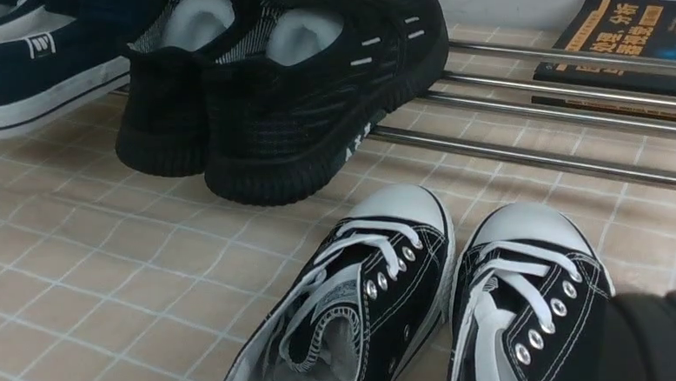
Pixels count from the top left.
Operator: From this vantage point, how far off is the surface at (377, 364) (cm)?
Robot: Roughly 37.8 cm.
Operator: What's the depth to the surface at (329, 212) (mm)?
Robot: I'd say 585 mm.
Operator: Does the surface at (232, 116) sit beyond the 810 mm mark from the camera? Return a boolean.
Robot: false
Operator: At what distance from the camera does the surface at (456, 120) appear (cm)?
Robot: I'd say 67.4 cm.
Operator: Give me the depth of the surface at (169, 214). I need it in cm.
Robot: I'd estimate 60.9 cm.
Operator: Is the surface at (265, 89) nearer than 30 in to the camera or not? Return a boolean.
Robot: true
